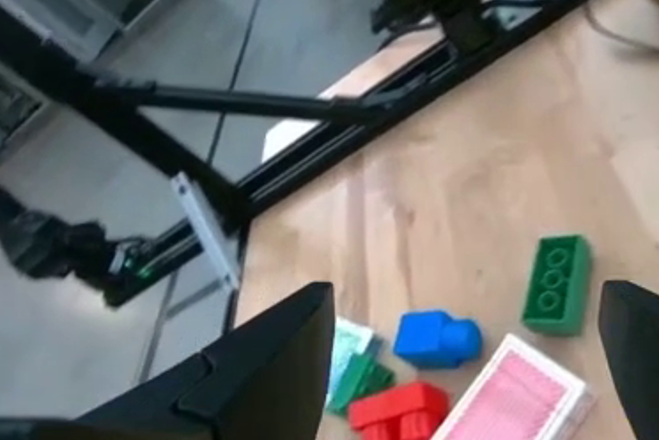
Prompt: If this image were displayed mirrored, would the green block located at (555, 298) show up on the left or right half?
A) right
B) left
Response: B)

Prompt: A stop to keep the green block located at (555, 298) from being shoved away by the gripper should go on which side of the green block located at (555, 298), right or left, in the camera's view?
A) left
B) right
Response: B)

